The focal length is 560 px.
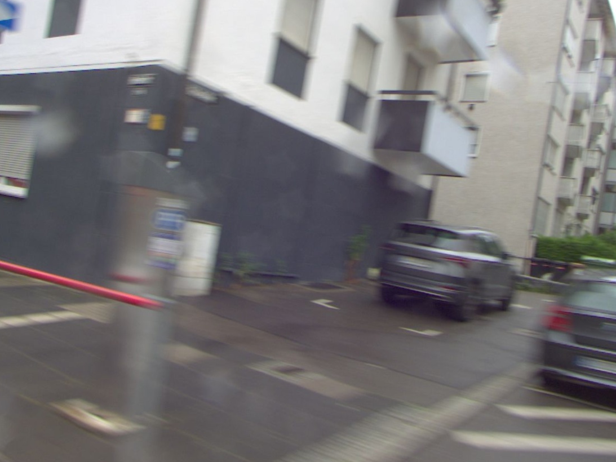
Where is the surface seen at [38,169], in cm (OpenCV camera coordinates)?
(-450, -99, 931)

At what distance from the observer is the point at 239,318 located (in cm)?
774

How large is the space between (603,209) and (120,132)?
38544 mm

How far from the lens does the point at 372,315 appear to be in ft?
31.0

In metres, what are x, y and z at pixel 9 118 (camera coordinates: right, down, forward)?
(-5.45, -1.97, 10.17)

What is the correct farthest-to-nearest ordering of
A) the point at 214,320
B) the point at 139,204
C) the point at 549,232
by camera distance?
the point at 549,232 → the point at 214,320 → the point at 139,204

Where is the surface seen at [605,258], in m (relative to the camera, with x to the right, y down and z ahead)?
(13.09, 1.16, 24.52)

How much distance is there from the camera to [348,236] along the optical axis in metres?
12.4

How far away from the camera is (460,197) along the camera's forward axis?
2711cm

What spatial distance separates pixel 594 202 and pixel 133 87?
31.5 meters

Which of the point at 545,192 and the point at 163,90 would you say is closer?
the point at 163,90

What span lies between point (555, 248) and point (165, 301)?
25.1 m

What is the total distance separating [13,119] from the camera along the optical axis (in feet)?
33.1

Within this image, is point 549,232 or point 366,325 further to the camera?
point 549,232

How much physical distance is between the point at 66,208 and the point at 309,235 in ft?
15.1

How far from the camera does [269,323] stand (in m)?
7.47

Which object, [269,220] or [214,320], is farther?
[269,220]

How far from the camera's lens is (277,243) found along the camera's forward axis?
10.4 meters

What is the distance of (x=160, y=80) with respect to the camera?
7.82 m

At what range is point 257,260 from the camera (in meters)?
9.97

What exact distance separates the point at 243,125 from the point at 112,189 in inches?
93.4

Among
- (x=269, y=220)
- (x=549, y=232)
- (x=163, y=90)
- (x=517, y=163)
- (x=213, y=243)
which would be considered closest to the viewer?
(x=163, y=90)

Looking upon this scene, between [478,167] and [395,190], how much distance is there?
14177mm
